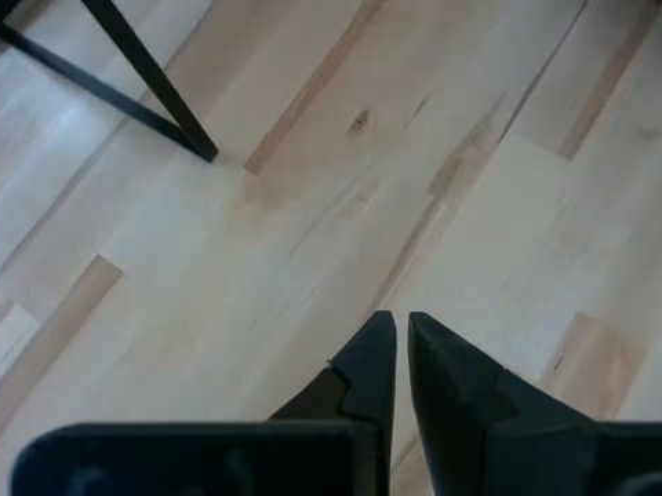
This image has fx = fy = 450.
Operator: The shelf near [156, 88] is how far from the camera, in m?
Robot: 0.231 m
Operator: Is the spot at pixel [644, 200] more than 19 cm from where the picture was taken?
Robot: yes
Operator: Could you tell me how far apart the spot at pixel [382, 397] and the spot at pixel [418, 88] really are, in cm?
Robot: 28.2 cm
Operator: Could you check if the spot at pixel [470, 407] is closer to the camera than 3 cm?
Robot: no
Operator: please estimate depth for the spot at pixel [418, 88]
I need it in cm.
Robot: 30.7 cm
